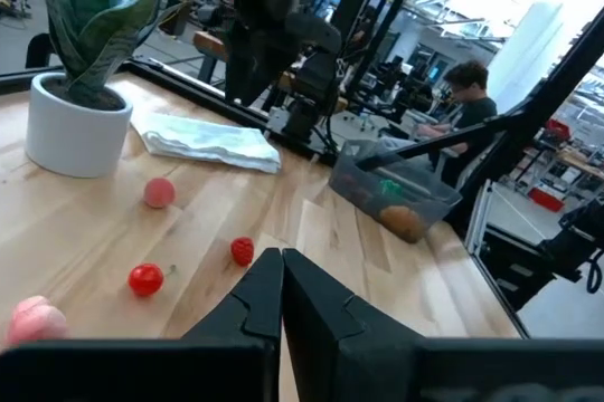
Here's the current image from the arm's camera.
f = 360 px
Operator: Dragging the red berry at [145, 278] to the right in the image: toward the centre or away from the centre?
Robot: toward the centre
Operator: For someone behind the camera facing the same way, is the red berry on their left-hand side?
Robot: yes
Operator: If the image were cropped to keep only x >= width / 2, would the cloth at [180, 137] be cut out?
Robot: yes
